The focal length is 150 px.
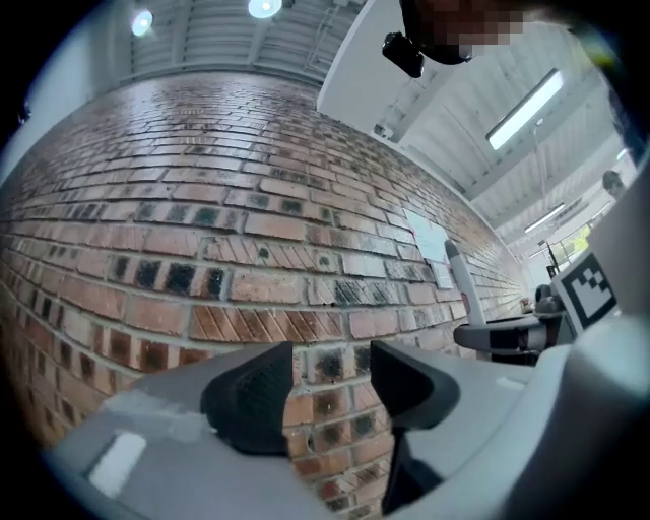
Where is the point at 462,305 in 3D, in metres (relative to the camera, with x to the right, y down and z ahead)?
(0.469, 0.142, 0.429)

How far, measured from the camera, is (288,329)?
21.4 centimetres

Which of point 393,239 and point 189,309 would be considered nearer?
point 189,309

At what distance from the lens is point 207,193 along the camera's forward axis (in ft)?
0.819

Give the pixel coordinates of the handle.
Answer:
(458, 279)

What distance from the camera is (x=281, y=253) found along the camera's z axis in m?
0.262

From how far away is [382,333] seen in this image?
270mm

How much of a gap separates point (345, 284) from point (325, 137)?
66.1 centimetres

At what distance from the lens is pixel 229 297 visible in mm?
199

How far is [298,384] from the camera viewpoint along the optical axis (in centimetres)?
18.4

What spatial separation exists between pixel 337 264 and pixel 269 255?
0.128 meters

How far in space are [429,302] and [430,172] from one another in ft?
4.601

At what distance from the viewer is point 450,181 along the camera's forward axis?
159.3 centimetres

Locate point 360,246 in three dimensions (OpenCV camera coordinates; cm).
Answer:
(7.1, -4.2, 34.3)

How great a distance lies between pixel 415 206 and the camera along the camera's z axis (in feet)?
1.915

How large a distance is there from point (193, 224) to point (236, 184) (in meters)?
0.133

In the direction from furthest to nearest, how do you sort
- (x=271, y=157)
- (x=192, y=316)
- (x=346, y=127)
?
(x=346, y=127) > (x=271, y=157) > (x=192, y=316)

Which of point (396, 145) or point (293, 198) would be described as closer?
point (293, 198)
